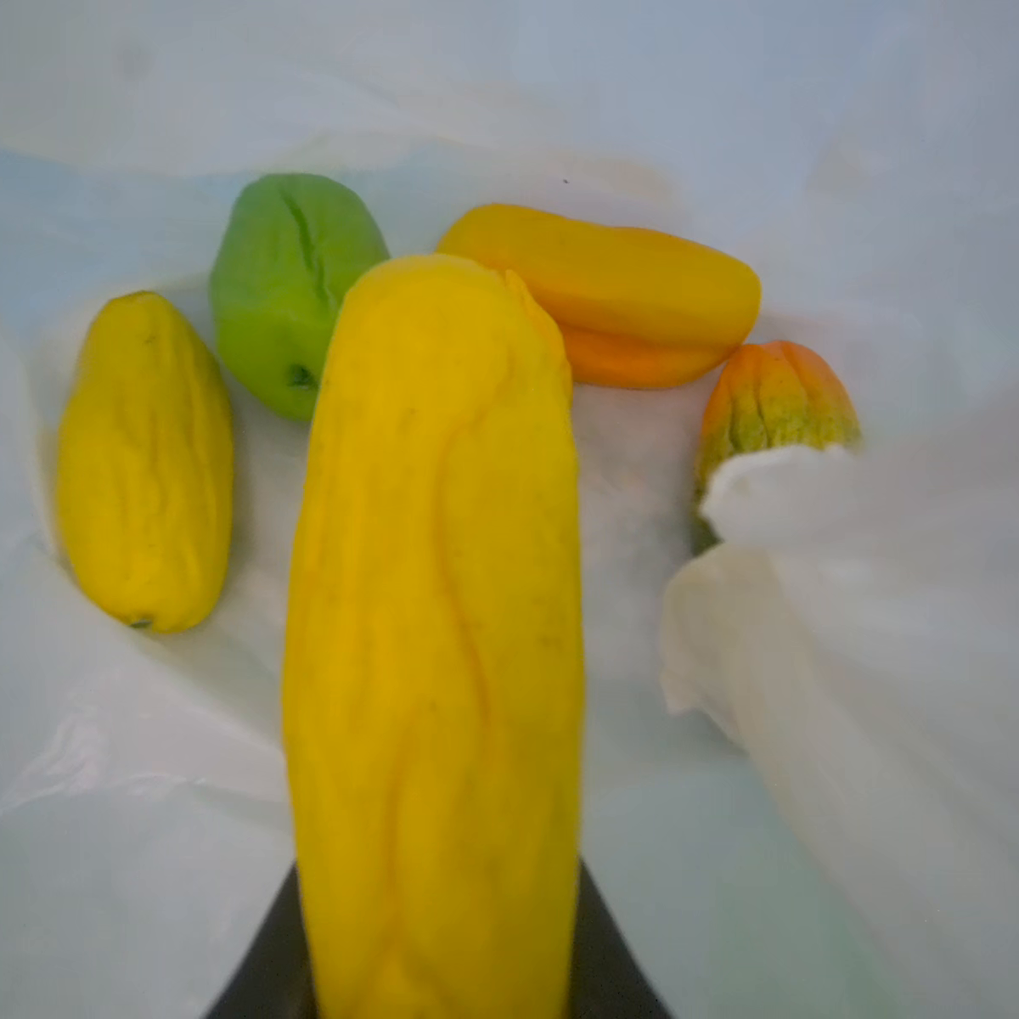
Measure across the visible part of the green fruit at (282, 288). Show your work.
Physical size ≈ 7.6 cm
Edge pixels: (239, 380), (334, 181)
Size in pixels = √((334 - 239)² + (380 - 181)²) = 221 px
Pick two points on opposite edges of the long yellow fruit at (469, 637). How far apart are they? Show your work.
Physical size ≈ 3.5 cm
Edge pixels: (287, 637), (582, 637)
Size in pixels = 582 - 287 = 295 px
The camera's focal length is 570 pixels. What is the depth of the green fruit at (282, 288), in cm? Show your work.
Depth = focal length × physical size / size in pixels = 570 × 7.6 / 221 = 19.6 cm
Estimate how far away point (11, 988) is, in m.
0.156
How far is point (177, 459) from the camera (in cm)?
18.5
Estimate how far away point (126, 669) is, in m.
0.194
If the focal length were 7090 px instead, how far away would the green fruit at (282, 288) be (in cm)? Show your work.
Depth = focal length × physical size / size in pixels = 7090 × 7.6 / 221 = 243.8 cm
